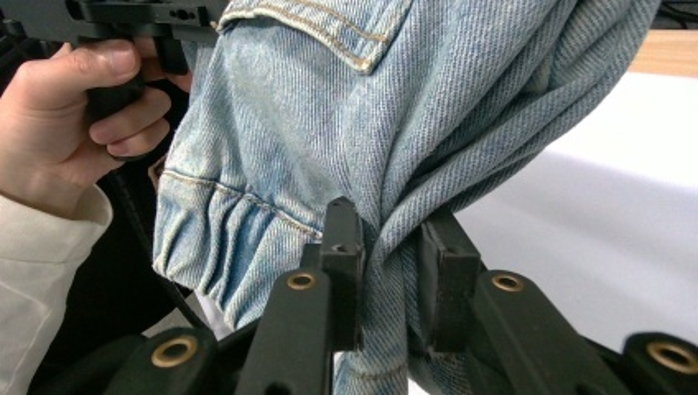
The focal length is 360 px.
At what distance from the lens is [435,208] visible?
0.290 feet

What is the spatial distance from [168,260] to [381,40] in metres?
0.137

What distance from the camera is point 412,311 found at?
0.093m

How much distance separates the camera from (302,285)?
2.87 inches

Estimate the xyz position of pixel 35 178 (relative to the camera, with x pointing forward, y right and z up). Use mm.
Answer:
(229, -202, 13)

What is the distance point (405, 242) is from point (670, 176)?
309mm

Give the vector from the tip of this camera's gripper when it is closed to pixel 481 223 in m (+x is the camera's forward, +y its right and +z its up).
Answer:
(0.227, 0.118, -0.015)

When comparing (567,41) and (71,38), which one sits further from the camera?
(71,38)

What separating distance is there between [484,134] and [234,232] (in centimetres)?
10.3

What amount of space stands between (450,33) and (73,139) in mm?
235

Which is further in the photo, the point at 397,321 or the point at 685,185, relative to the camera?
the point at 685,185

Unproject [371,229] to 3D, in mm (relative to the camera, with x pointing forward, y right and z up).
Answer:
(93, 6, -8)

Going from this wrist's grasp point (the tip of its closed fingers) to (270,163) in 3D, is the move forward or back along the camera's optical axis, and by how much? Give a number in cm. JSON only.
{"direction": "forward", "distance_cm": 2.3}

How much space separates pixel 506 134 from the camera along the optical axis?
0.278ft

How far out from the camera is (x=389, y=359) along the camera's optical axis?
8.8 cm

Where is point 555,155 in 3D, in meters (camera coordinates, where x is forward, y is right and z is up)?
(0.345, 0.202, 0.042)

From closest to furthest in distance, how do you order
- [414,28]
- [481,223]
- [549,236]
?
[414,28]
[549,236]
[481,223]

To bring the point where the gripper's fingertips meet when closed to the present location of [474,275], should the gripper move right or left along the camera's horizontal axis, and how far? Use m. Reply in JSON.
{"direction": "right", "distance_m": 0.018}

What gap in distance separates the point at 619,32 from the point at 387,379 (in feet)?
0.319

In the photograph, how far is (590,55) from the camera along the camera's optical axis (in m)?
0.082

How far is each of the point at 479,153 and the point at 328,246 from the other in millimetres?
42

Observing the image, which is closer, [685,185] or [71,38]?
[71,38]

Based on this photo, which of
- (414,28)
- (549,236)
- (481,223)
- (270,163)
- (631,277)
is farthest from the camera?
(481,223)

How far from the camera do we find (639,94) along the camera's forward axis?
13.45 inches

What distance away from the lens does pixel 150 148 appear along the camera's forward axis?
236 millimetres

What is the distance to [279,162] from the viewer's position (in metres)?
0.133

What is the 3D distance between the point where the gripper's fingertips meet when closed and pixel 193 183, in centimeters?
8.4
